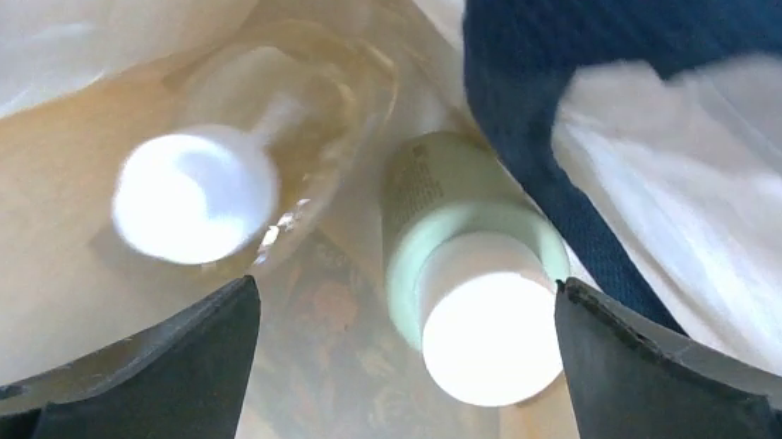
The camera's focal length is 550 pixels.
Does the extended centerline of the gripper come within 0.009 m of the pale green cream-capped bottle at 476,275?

No.

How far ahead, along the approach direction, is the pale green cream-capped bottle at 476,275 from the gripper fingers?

Roughly 0.013 m.

